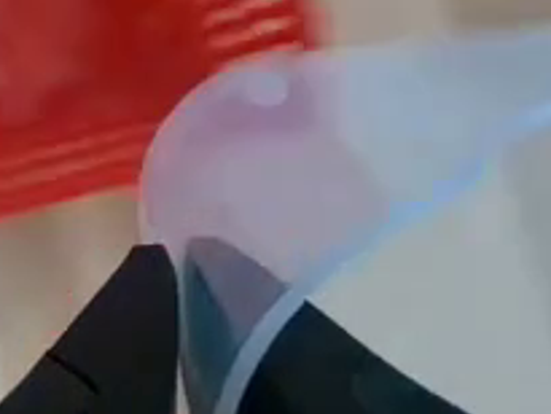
Q: Which of these is closer to the viewer: the spot at pixel [146, 340] or the spot at pixel [493, 383]?
A: spot at pixel [146, 340]
Q: Give the 3D distance separating the spot at pixel [146, 340] and the spot at pixel [47, 278]. (in cm) Number only.
A: 18.5
Q: I'd like the distance from the camera to the spot at pixel [538, 232]. (in cm) Number only.
A: 30.1
